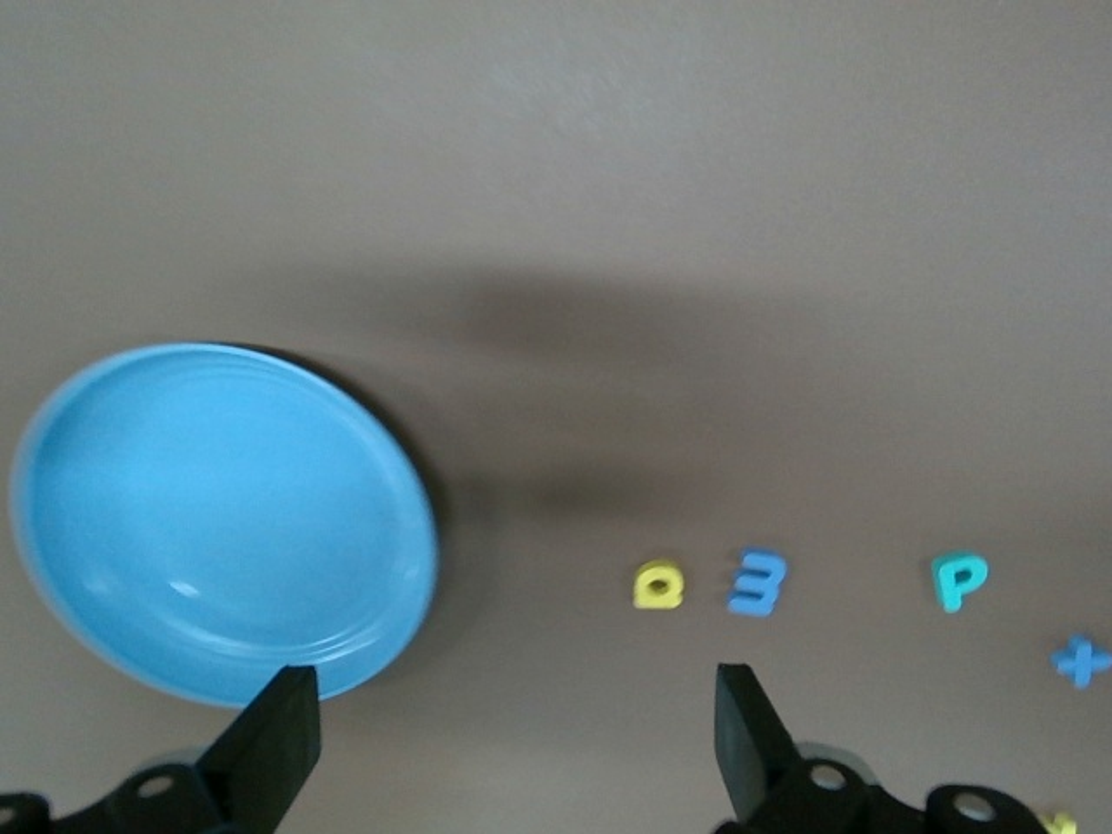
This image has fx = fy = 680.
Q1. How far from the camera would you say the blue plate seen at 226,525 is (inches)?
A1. 13.5

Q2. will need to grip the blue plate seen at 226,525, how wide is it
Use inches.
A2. 7.8

